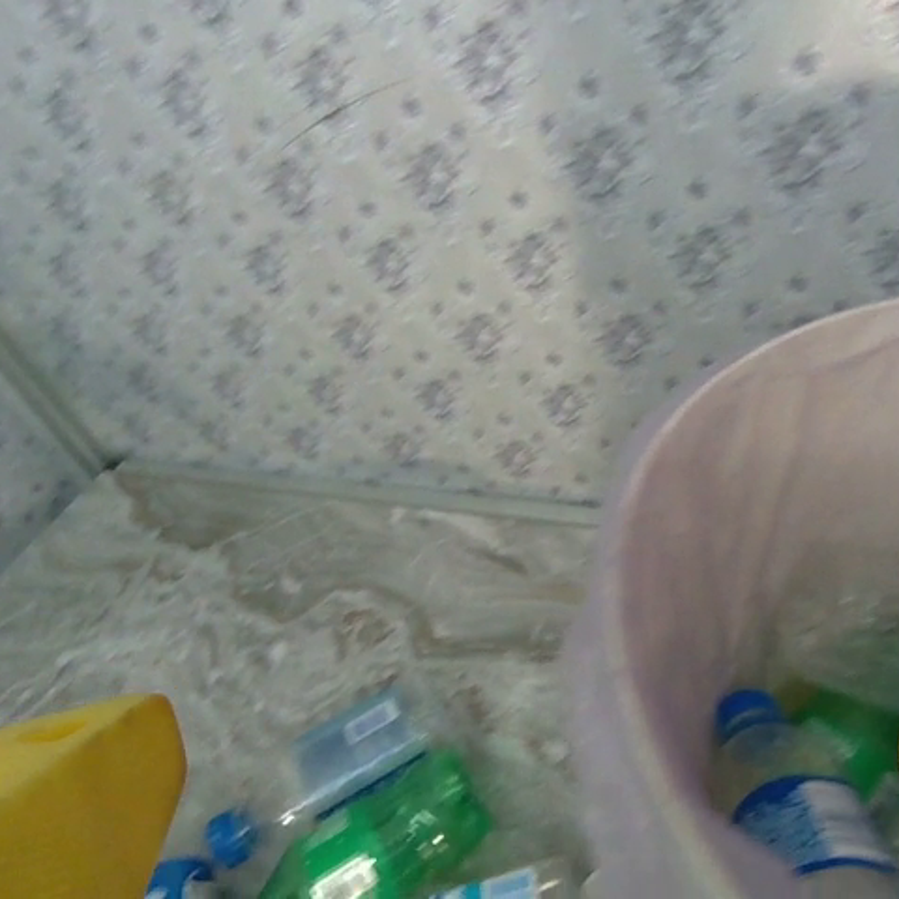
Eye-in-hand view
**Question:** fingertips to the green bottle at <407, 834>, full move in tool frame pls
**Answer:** Shift 7.3 cm to the left, 29.9 cm down and 21.0 cm forward.

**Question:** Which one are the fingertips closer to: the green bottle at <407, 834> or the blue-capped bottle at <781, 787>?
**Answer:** The blue-capped bottle is the nearer one.

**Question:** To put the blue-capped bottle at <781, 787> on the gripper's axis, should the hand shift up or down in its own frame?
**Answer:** Go down.

